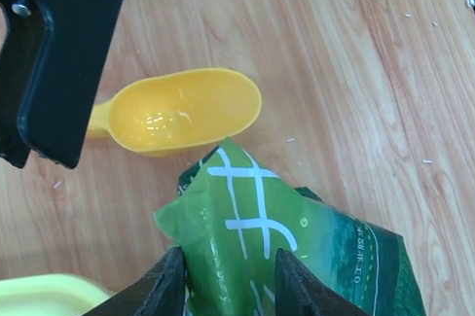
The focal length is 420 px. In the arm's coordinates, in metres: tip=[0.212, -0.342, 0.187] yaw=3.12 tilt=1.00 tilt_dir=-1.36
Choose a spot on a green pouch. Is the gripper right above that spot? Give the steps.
Green pouch: pixel (239, 217)
Spot straight below the gripper: (230, 258)
Offset right in the picture ≈ 0.005 m
Offset up in the picture ≈ 0.014 m
Picture right, in the arm's axes = (cos(yaw), sin(yaw)) = (cos(3.12), sin(3.12)) = (-1.000, 0.022)
Picture up, in the arm's axes = (-sin(yaw), cos(yaw)) = (-0.022, -1.000)
Move = offset right · picture right + offset up · picture up = 0.005 · (-1.000, 0.022) + 0.014 · (-0.022, -1.000) = (-0.005, -0.014) m
New position = tip + move = (0.212, -0.342) + (-0.005, -0.014) = (0.207, -0.356) m
Length of the move = √((-0.005)² + (-0.014)²) = 0.015 m
Lined up (within 0.02 m)? 0.015 < 0.02, so yes
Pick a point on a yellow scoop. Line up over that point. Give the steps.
Yellow scoop: pixel (176, 112)
Spot straight below the gripper: (230, 258)
Offset right in the picture ≈ -0.098 m
Offset up in the picture ≈ 0.106 m
Picture right, in the arm's axes = (cos(yaw), sin(yaw)) = (cos(3.12), sin(3.12)) = (-1.000, 0.022)
Picture up, in the arm's axes = (-sin(yaw), cos(yaw)) = (-0.022, -1.000)
Move = offset right · picture right + offset up · picture up = -0.098 · (-1.000, 0.022) + 0.106 · (-0.022, -1.000) = (0.096, -0.108) m
New position = tip + move = (0.212, -0.342) + (0.096, -0.108) = (0.308, -0.450) m
Length of the move = √(0.096² + (-0.108)²) = 0.144 m
Lined up to begin with (within 0.02 m)? 0.144 ≥ 0.02, so no
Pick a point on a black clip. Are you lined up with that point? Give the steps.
Black clip: pixel (61, 6)
Spot straight below the gripper: (230, 258)
Offset right in the picture ≈ -0.027 m
Offset up in the picture ≈ 0.066 m
Picture right, in the arm's axes = (cos(yaw), sin(yaw)) = (cos(3.12), sin(3.12)) = (-1.000, 0.022)
Picture up, in the arm's axes = (-sin(yaw), cos(yaw)) = (-0.022, -1.000)
Move = offset right · picture right + offset up · picture up = -0.027 · (-1.000, 0.022) + 0.066 · (-0.022, -1.000) = (0.026, -0.067) m
New position = tip + move = (0.212, -0.342) + (0.026, -0.067) = (0.238, -0.409) m
Length of the move = √(0.026² + (-0.067)²) = 0.072 m
Lined up (within 0.02 m)? 0.072 ≥ 0.02, so no
